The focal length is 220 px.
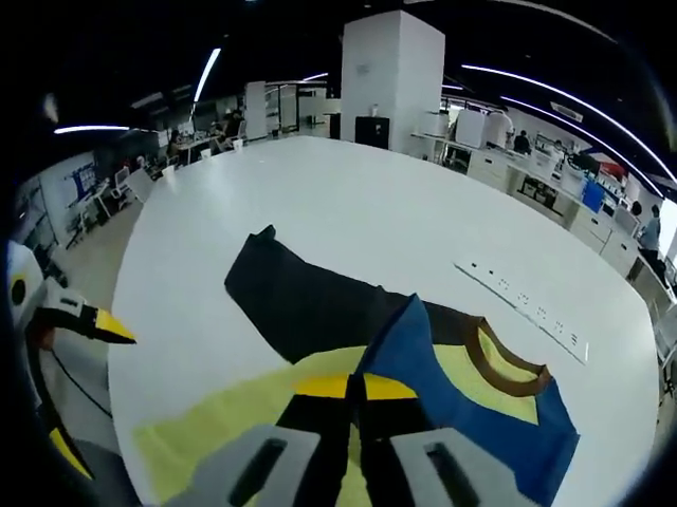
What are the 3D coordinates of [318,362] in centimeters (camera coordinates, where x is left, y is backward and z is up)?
(3.1, -20.8, -9.4)

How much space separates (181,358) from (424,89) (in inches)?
125.31

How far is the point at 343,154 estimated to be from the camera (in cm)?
90.7

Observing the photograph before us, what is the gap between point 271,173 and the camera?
687 mm

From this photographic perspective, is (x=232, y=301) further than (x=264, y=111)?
No

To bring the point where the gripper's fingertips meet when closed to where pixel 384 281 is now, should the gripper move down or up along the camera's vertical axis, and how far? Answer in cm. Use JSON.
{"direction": "up", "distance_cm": 3.9}

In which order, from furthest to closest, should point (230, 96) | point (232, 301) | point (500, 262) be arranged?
1. point (230, 96)
2. point (500, 262)
3. point (232, 301)

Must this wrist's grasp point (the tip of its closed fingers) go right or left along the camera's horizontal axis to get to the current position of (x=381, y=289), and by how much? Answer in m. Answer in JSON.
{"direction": "right", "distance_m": 0.030}

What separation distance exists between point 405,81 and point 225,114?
496.7 cm

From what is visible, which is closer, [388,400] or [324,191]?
[388,400]

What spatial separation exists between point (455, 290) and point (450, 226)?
19.8cm

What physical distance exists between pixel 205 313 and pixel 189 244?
20.8cm

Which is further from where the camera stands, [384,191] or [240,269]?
[384,191]

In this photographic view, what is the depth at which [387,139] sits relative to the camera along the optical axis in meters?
2.20

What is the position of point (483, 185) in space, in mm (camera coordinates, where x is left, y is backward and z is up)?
(-523, -716, 331)

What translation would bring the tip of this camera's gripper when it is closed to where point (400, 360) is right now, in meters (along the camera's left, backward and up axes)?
(-0.020, -0.002, -0.002)

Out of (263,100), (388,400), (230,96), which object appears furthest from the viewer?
(263,100)

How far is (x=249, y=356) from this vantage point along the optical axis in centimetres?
21.1

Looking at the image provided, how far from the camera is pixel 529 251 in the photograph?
15.23 inches

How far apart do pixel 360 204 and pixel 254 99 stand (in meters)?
6.54

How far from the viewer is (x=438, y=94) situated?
2.15m

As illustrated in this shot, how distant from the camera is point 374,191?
0.56 m

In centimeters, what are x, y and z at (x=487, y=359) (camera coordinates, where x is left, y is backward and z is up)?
(-15.7, -20.6, -10.4)

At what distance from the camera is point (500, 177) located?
1588mm

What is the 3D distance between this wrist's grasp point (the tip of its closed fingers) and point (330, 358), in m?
0.10

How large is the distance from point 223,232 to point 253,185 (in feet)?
0.91

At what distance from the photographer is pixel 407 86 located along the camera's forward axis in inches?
73.06
